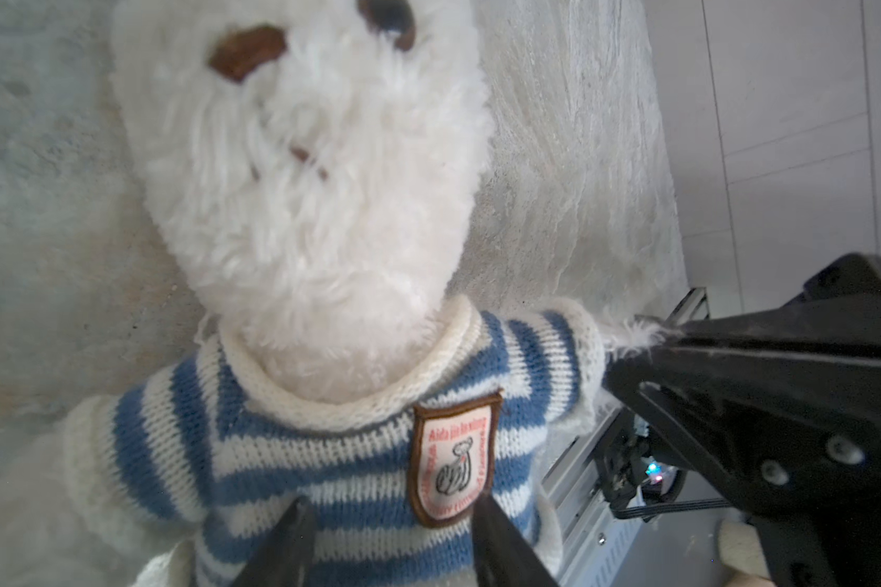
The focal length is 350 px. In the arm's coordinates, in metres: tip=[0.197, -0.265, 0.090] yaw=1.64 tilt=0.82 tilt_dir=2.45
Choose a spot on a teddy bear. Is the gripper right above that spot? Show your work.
Teddy bear: pixel (362, 394)
Going straight down, the gripper lands at: (388, 515)
Offset right in the image ≈ -0.009 m
Offset up in the image ≈ 0.031 m
Image right, in the arm's axes = (cos(yaw), sin(yaw)) = (cos(1.64), sin(1.64)) = (-0.069, 0.998)
Image up, in the arm's axes = (-sin(yaw), cos(yaw)) = (-0.998, -0.069)
Move = offset right · image right + offset up · image up = -0.009 · (-0.069, 0.998) + 0.031 · (-0.998, -0.069) = (-0.030, -0.011) m
Target = tip + move = (0.197, -0.265) + (-0.030, -0.011) = (0.167, -0.276) m
Length of the move = √((-0.030)² + (-0.011)²) = 0.032 m
Lined up (within 0.02 m)? 0.032 ≥ 0.02, so no
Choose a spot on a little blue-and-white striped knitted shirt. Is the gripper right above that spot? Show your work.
Little blue-and-white striped knitted shirt: pixel (208, 447)
Going straight down, the gripper lands at: (388, 515)
Offset right in the image ≈ -0.041 m
Offset up in the image ≈ 0.019 m
Image right, in the arm's axes = (cos(yaw), sin(yaw)) = (cos(1.64), sin(1.64)) = (-0.069, 0.998)
Image up, in the arm's axes = (-sin(yaw), cos(yaw)) = (-0.998, -0.069)
Move = offset right · image right + offset up · image up = -0.041 · (-0.069, 0.998) + 0.019 · (-0.998, -0.069) = (-0.016, -0.042) m
Target = tip + move = (0.197, -0.265) + (-0.016, -0.042) = (0.181, -0.307) m
Length of the move = √((-0.016)² + (-0.042)²) = 0.045 m
Lined up (within 0.02 m)? 0.045 ≥ 0.02, so no
